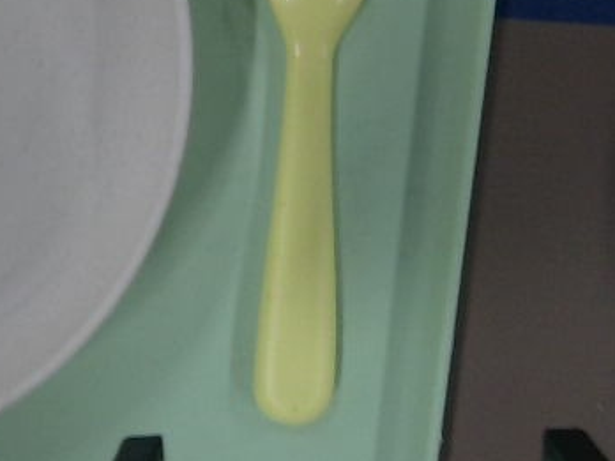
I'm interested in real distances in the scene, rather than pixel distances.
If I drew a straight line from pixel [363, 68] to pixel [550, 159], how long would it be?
0.065 meters.

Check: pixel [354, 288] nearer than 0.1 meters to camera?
No.

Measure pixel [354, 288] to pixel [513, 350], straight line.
0.055 meters.

